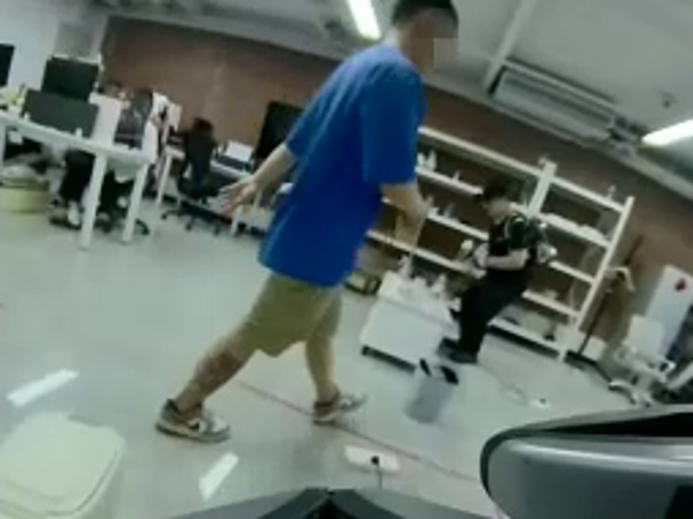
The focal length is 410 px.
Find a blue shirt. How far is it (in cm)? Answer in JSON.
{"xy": [353, 140], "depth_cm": 108.5}
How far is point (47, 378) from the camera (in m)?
1.348
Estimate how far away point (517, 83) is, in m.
3.784
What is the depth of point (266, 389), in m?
1.813
